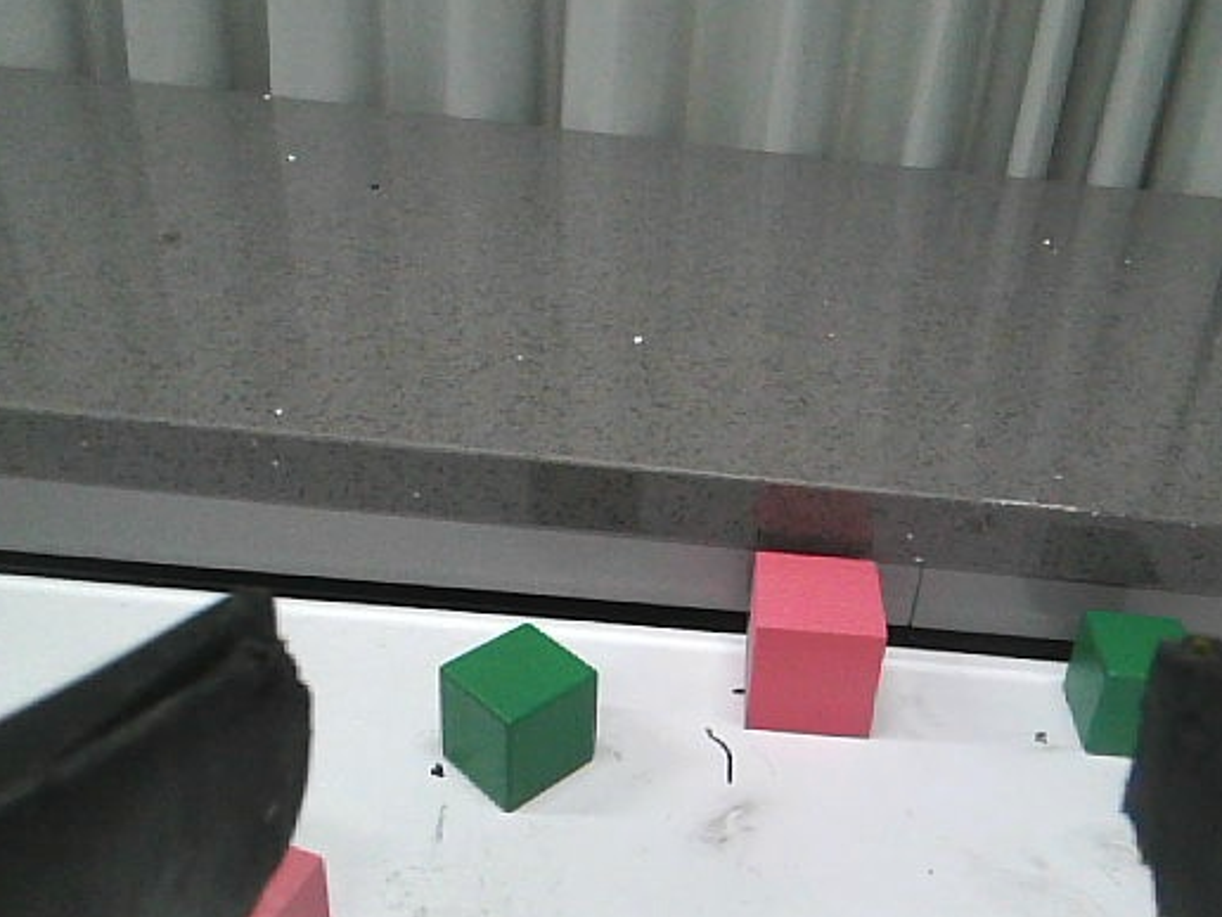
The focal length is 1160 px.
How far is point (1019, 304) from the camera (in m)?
0.81
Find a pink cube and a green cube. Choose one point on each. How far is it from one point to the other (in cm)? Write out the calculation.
Pink cube: pixel (818, 638), depth ≈ 51.6 cm
Green cube: pixel (517, 695), depth ≈ 47.6 cm
Offset in the image plane ≈ 12.7 cm
Depth offset = 51.6 − 47.6 = 4.0 cm
Distance = √(offset in the image plane² + depth offset²) = √(12.7² + 4.0²) = 13.3 cm
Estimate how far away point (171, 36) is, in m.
1.08
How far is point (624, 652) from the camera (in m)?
0.58
